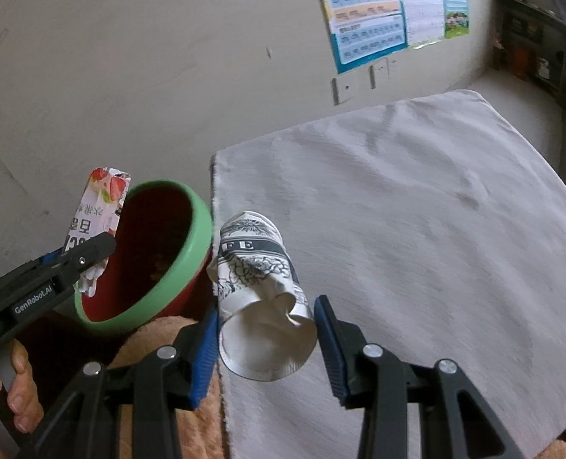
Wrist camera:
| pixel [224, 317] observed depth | 10.3 cm |
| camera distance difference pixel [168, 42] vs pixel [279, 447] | 19.0 cm |
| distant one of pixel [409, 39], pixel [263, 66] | Pixel [409, 39] |
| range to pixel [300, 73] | 55.3 cm |
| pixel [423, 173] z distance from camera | 28.3 cm |
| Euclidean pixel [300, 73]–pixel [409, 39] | 52.4 cm |
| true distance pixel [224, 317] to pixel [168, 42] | 48.4 cm |
